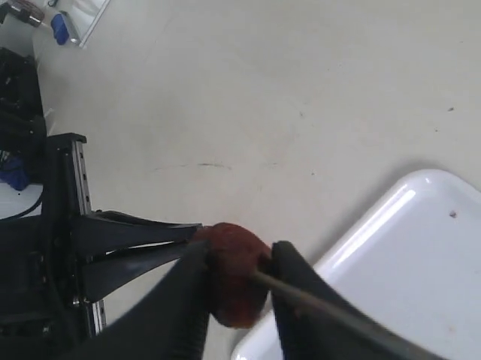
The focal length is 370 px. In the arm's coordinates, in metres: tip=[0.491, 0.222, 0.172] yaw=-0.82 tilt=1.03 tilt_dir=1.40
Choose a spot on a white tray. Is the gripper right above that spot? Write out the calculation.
White tray: pixel (406, 265)
Spot straight below the gripper: (244, 268)
Error right in the image ≈ -0.020 m, after correcting for the viewing angle (in raw pixels, the point is right of the landing spot)
Error up in the image ≈ 0.023 m
Image right, in the arm's axes = (cos(yaw), sin(yaw)) = (cos(-0.82), sin(-0.82)) = (0.682, -0.731)
Image up, in the arm's axes = (-sin(yaw), cos(yaw)) = (0.731, 0.682)
Move = error right × image right + error up × image up = -0.020 × (0.682, -0.731) + 0.023 × (0.731, 0.682) = (0.003, 0.030) m
Goal = tip + move = (0.491, 0.222) + (0.003, 0.030) = (0.494, 0.252) m
Distance to move = √(0.003² + 0.030²) = 0.030 m
Lined up (within 0.02 m)? 0.030 ≥ 0.02, so no
